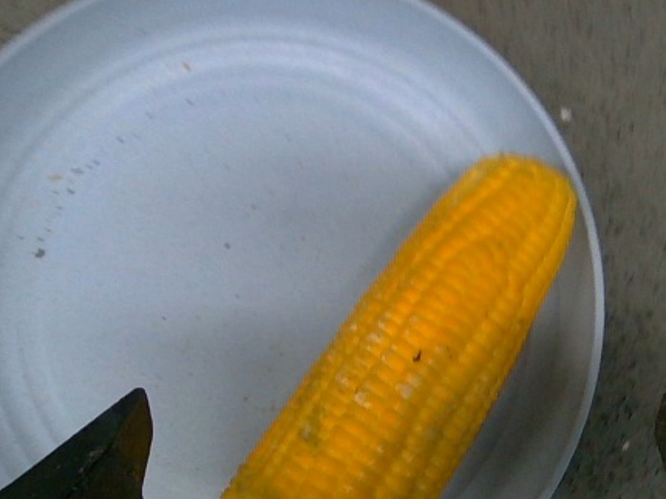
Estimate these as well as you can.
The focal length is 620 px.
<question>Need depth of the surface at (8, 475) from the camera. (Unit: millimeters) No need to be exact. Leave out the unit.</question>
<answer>193</answer>
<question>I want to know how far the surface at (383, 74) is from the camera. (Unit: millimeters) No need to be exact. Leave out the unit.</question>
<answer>224</answer>
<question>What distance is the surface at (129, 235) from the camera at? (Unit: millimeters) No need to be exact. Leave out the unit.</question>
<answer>219</answer>
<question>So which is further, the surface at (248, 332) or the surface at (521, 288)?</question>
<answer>surface at (248, 332)</answer>
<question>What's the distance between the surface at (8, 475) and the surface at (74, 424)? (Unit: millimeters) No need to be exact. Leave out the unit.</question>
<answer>24</answer>
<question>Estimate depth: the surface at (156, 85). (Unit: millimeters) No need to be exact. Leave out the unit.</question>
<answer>232</answer>
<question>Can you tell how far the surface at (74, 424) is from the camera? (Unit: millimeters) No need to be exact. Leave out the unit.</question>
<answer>202</answer>
